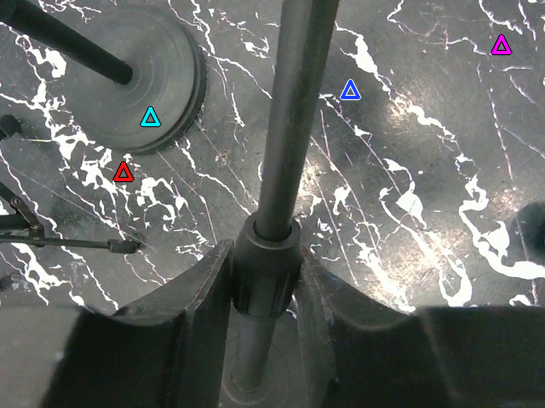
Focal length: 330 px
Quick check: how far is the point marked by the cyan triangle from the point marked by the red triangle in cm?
5.5

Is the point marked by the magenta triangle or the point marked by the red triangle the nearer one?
point marked by the magenta triangle

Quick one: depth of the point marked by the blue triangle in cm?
24.0

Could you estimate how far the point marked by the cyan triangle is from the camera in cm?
24.9

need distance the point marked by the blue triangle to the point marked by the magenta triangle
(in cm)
10.2

